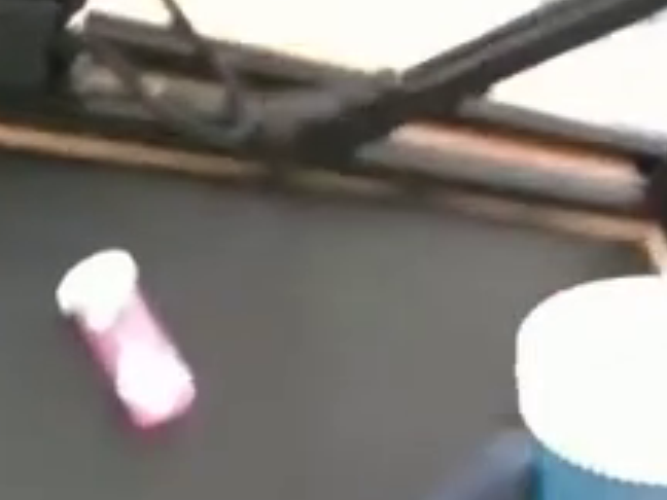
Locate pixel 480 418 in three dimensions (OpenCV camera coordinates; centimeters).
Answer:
(6.6, 7.5, 44.2)

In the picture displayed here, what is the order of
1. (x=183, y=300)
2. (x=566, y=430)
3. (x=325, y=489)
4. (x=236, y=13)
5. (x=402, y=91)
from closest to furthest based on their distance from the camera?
(x=566, y=430) → (x=325, y=489) → (x=183, y=300) → (x=402, y=91) → (x=236, y=13)

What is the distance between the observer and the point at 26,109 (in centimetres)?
46.0

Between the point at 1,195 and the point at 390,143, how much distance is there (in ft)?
0.611

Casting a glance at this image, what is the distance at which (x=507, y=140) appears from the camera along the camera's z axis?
0.573 m

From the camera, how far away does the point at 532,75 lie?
1.973 ft

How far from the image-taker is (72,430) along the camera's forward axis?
14.89 inches

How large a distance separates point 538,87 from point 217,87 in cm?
20.4

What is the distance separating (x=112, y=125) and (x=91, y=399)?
0.454ft

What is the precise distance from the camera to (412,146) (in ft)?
1.746

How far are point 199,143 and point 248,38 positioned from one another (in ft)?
0.243

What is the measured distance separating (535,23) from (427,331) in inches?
6.08

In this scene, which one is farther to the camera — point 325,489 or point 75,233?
point 75,233

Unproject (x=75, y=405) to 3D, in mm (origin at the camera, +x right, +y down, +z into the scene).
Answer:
(-90, 57, 385)

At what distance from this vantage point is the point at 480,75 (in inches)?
19.02

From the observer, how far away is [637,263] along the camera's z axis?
555 mm

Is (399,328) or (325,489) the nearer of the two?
(325,489)

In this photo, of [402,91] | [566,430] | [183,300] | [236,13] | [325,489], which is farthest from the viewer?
[236,13]

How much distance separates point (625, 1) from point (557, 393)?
1.338ft

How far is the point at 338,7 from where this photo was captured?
0.586 m

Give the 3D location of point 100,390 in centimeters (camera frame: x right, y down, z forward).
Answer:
(-8.3, 5.3, 39.3)

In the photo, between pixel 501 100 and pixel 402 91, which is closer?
pixel 402 91

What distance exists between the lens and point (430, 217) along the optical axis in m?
0.521
